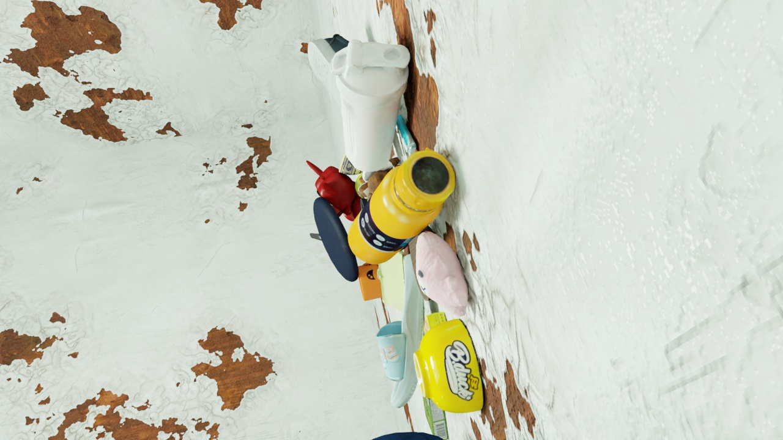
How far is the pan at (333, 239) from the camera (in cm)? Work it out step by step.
Edges: (314, 199), (356, 280)
True size across the view ≈ 20.8 cm
Apparent size = √((356 − 314)² + (280 − 199)²) = 91 px
Focal length ≈ 560 px
Distance = focal length × true size ÷ apparent size = 560 × 20.8 ÷ 91 = 128.0 cm
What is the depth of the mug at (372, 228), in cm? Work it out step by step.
Edges: (364, 204), (407, 245)
True size across the view ≈ 10.2 cm
Apparent size = √((407 − 364)² + (245 − 204)²) = 59 px
Distance = focal length × true size ÷ apparent size = 560 × 10.2 ÷ 59 = 96.8 cm
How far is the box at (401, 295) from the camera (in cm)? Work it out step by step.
Edges: (398, 253), (422, 330)
True size across the view ≈ 15.4 cm
Apparent size = √((422 − 398)² + (330 − 253)²) = 81 px
Distance = focal length × true size ÷ apparent size = 560 × 15.4 ÷ 81 = 106.5 cm
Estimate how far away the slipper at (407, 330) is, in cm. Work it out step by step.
Edges: (410, 256), (397, 407)
True size across the view ≈ 24.7 cm
Apparent size = √((410 − 397)² + (407 − 256)²) = 152 px
Distance = focal length × true size ÷ apparent size = 560 × 24.7 ÷ 152 = 91.0 cm
